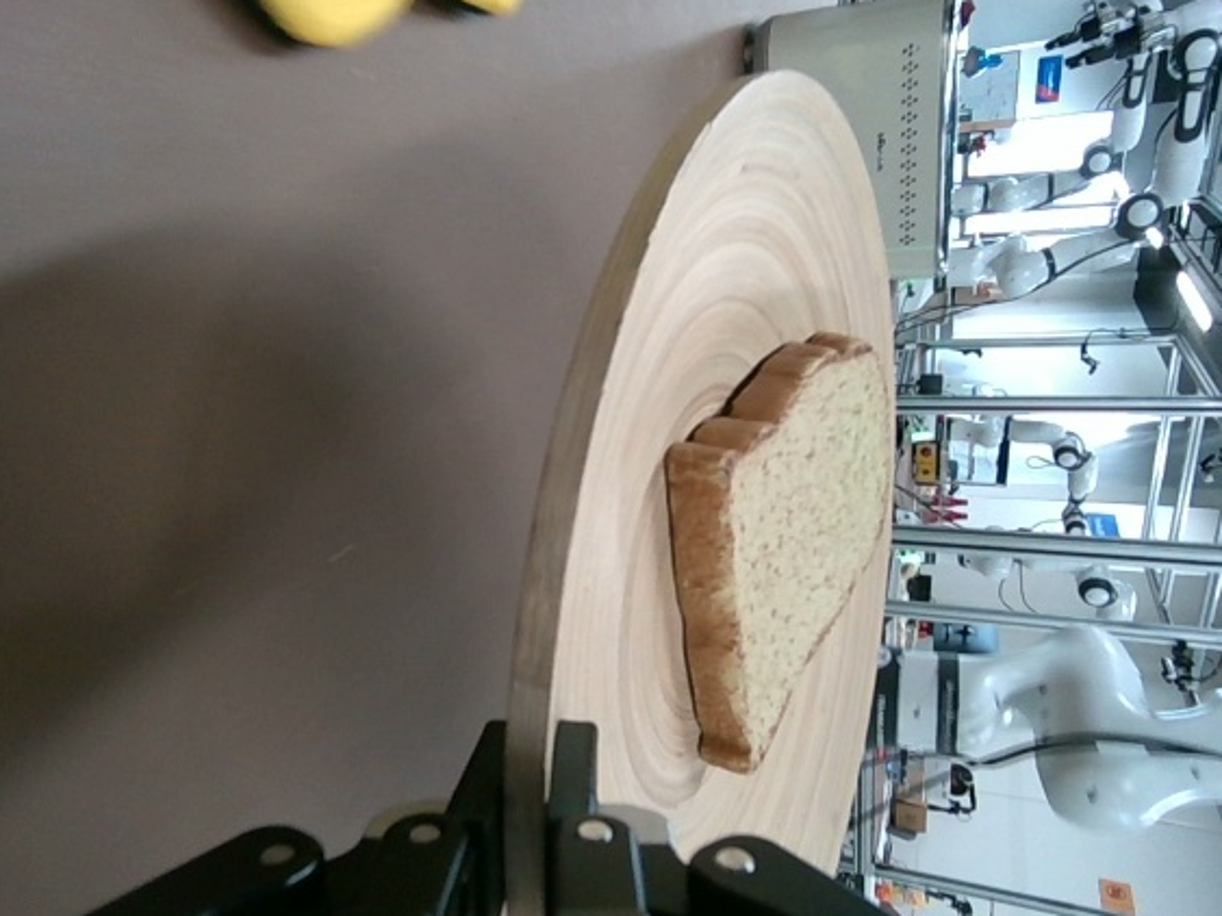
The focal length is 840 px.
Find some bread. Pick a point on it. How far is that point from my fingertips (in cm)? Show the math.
Where the fingertips would meet: pixel (533, 802), depth ≈ 16.4 cm
Bread: pixel (780, 480), depth ≈ 24.8 cm
Ahead = object depth − fingertip depth = 24.8 − 16.4 = 8.4 cm
Right of the fingertips ≈ 6.7 cm
Down from the fingertips ≈ -6.3 cm
Total distance = √(ahead² + right² + down²) = √(8.4² + 6.7² + (-6.3)²) = 12.5 cm
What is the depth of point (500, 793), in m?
0.140
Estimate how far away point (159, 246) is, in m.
0.216
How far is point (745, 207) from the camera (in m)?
0.227
